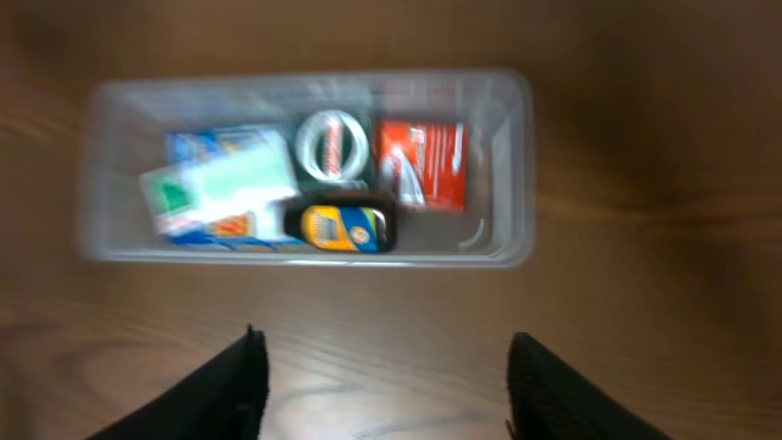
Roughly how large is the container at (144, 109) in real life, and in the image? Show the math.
Physical size ≈ 45.7 cm
Edges: (82, 168), (534, 168)
Apparent size = 534 - 82 = 452 px
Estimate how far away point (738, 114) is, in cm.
35.0
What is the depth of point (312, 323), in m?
0.369
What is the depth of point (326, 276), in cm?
37.2
